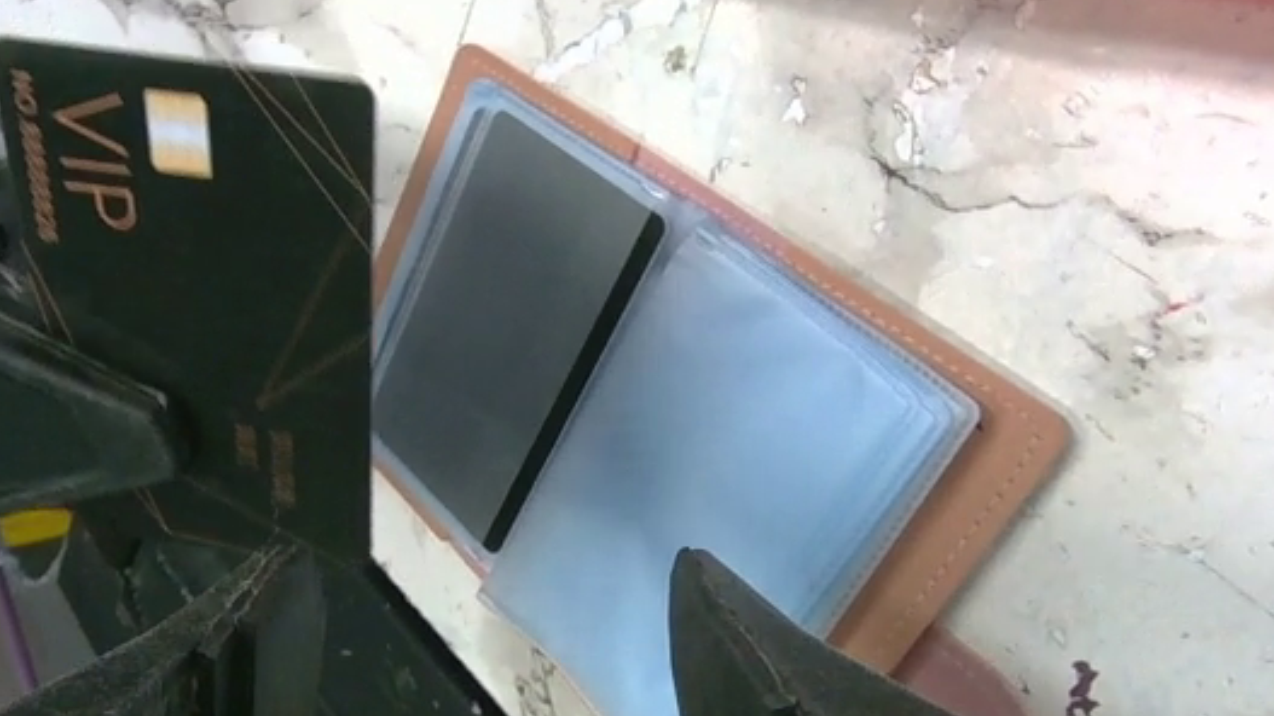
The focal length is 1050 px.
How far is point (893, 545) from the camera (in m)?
0.18
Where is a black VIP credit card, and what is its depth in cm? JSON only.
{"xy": [192, 165], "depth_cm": 14.5}
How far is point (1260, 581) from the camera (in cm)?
14.7
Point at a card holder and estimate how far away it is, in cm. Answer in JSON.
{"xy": [653, 393], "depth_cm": 20.7}
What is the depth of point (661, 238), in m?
0.20
